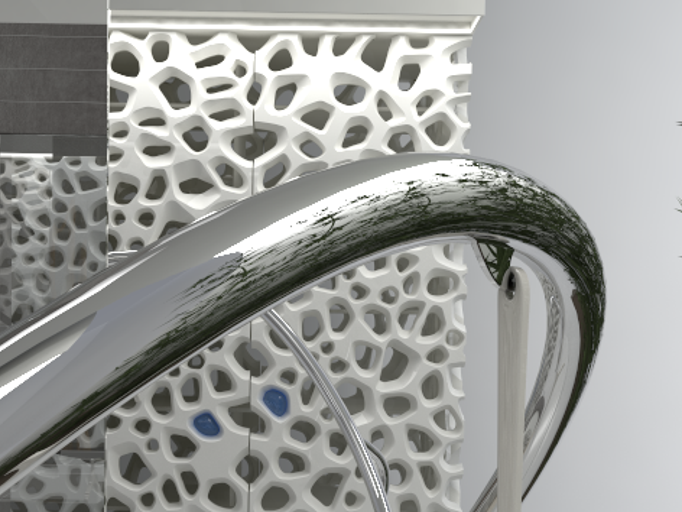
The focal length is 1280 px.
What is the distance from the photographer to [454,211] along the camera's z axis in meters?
0.80

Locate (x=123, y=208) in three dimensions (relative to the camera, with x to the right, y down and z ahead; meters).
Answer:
(-1.00, -0.21, 5.93)

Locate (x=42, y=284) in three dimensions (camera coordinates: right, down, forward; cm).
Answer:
(-86, 8, 368)

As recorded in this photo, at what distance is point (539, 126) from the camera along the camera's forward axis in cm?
828

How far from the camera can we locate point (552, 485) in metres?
8.19

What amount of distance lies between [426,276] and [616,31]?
3.10 m

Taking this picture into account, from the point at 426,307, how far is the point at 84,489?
260cm

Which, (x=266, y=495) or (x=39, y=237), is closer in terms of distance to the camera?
(x=39, y=237)

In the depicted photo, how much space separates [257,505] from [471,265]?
284 centimetres

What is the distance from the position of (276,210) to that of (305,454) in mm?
5318

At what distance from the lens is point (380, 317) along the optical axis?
23.2ft

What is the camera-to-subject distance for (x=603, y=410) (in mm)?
8215

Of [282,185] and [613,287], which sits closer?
[282,185]

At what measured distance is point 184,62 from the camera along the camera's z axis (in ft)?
19.6

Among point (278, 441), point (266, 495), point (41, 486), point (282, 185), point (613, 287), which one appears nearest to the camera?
point (282, 185)

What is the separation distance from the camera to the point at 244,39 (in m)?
6.16

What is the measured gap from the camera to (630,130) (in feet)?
27.2

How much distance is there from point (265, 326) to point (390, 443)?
2.63 ft

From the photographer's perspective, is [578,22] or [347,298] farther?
[578,22]

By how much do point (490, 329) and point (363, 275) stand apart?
8.06 feet

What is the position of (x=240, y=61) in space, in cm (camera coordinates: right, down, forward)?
(-46, -89, 599)

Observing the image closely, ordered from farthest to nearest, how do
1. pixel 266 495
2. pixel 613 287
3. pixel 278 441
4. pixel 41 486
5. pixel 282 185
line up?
pixel 613 287 > pixel 266 495 > pixel 278 441 > pixel 41 486 > pixel 282 185

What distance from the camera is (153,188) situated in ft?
23.2
